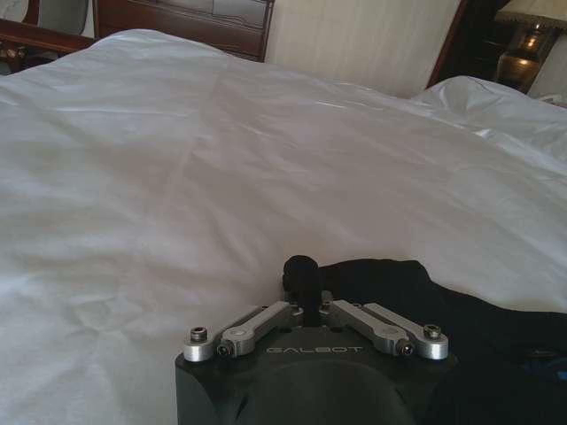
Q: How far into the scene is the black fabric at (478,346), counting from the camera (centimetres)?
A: 21.9 cm.
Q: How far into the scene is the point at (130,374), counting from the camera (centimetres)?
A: 14.7 cm.
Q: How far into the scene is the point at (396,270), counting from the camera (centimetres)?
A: 24.7 cm.
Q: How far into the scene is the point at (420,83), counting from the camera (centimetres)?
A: 321.0 cm.
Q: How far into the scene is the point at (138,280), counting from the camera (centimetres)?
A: 18.7 cm.
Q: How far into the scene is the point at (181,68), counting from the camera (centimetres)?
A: 71.2 cm.
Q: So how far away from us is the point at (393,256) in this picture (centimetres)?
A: 28.3 cm.
